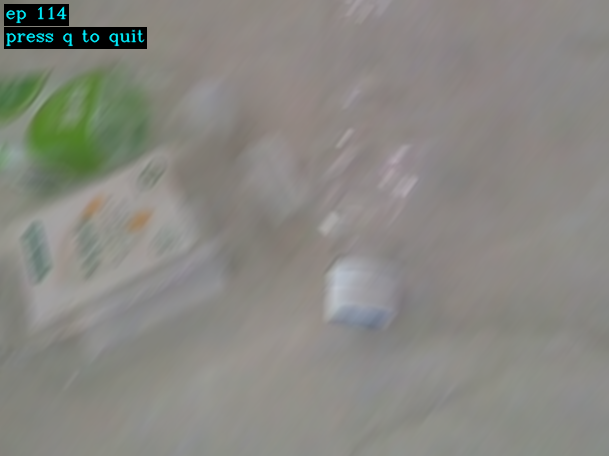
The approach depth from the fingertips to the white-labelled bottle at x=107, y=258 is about 0.22 metres.
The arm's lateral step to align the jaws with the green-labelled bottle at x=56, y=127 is 0.12 metres to the left.
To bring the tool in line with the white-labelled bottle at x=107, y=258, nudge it left.
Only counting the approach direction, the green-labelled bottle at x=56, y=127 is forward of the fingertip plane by 0.29 metres.
